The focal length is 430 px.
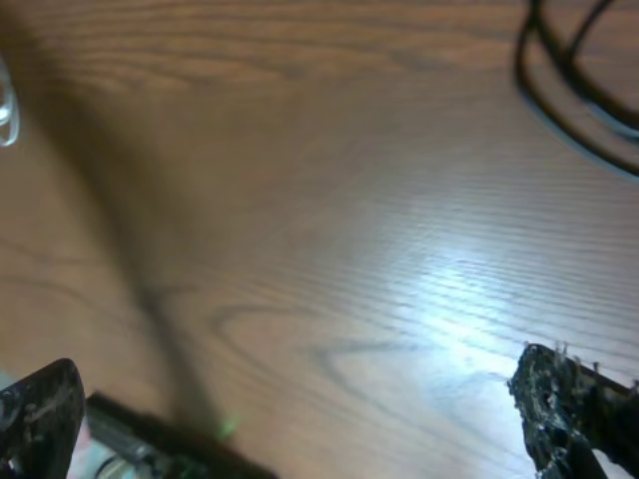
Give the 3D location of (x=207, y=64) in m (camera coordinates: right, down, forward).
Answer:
(-0.088, -0.136, 0.329)

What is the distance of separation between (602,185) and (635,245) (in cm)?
3.6

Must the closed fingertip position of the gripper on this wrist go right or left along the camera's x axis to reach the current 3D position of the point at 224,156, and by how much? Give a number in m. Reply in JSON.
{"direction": "left", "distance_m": 0.070}

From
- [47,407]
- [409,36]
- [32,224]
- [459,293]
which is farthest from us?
[32,224]

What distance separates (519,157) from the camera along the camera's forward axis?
249mm

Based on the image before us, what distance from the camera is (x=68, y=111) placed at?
424mm

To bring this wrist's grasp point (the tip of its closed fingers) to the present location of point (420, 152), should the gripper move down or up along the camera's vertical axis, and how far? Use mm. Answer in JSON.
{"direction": "up", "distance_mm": 89}

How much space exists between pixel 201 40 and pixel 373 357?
27.7cm

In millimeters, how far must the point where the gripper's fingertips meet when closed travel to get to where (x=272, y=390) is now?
321

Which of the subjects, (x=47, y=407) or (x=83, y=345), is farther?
(x=83, y=345)

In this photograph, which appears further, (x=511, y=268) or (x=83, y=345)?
(x=83, y=345)

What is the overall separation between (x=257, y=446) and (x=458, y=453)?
0.202 meters

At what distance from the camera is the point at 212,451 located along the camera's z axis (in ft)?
1.534

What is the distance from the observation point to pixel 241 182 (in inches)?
13.59

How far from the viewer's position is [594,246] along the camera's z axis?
246mm

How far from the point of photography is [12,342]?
65.1 cm

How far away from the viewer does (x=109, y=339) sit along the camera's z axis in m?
0.507

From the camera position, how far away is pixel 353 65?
27.7 cm

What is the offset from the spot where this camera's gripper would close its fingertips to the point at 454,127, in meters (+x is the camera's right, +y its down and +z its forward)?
(0.087, -0.101, 0.166)

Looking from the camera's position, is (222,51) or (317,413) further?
(317,413)

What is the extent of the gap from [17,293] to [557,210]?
67.2 centimetres

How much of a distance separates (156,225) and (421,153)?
26.2 centimetres

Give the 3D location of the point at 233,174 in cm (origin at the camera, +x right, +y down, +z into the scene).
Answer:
(-7.0, -5.2, 34.7)

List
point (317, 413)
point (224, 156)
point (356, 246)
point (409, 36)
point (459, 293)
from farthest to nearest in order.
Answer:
point (317, 413) > point (224, 156) > point (356, 246) > point (459, 293) > point (409, 36)

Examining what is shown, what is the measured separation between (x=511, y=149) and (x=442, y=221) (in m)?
0.058

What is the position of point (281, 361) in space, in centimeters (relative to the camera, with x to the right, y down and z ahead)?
(-3.4, 10.7, 38.0)

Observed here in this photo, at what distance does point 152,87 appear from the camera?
361mm
